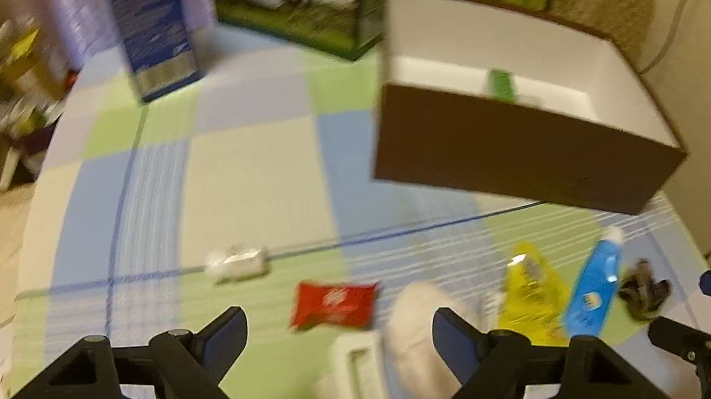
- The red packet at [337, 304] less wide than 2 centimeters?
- nope
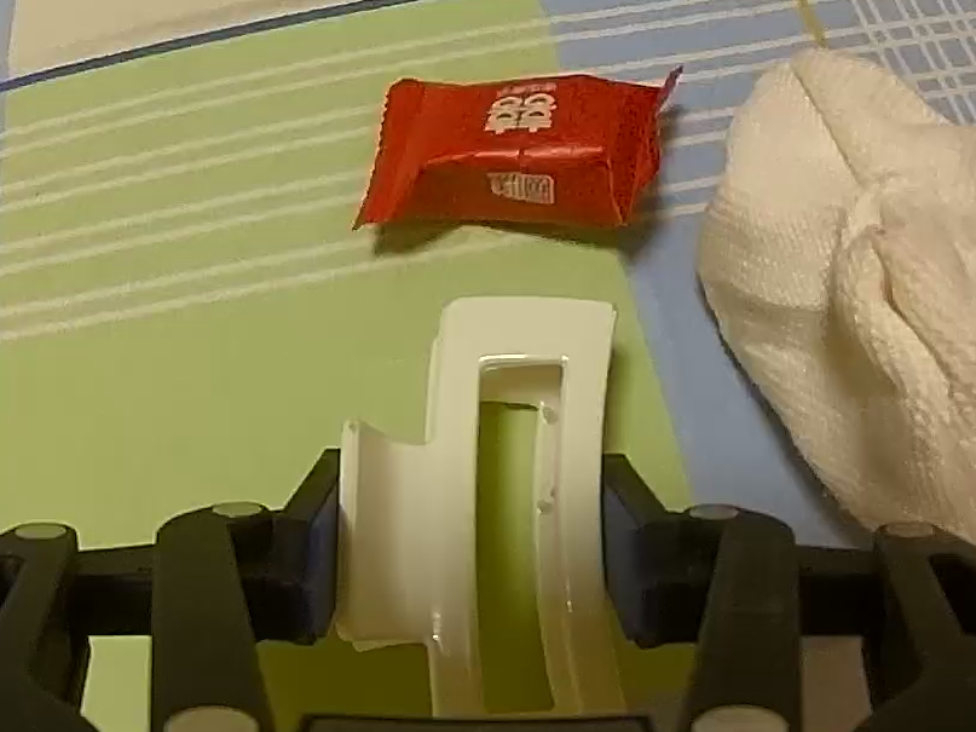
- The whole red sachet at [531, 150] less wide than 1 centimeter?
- nope
